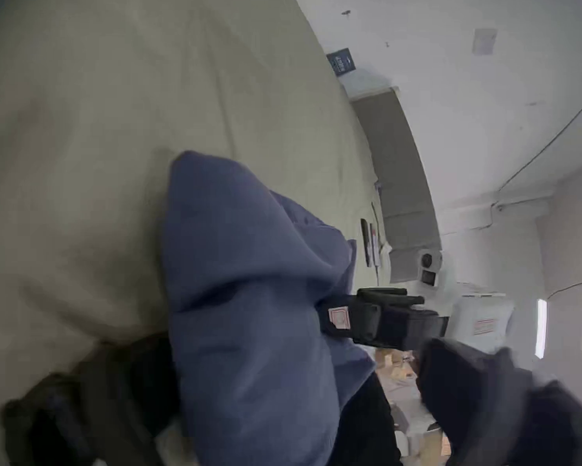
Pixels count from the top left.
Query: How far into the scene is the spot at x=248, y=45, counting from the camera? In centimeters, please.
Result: Roughly 16.6 cm from the viewpoint.
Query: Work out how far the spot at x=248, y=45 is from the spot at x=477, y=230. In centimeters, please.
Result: About 457.6 cm, straight-line.
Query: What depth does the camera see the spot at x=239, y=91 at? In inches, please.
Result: Estimated at 5.9 in.
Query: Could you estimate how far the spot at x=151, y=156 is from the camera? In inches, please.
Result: 3.3 in or so.
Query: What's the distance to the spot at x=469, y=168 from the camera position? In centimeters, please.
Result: About 225.9 cm from the camera.
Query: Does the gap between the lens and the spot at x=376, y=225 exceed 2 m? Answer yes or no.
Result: no
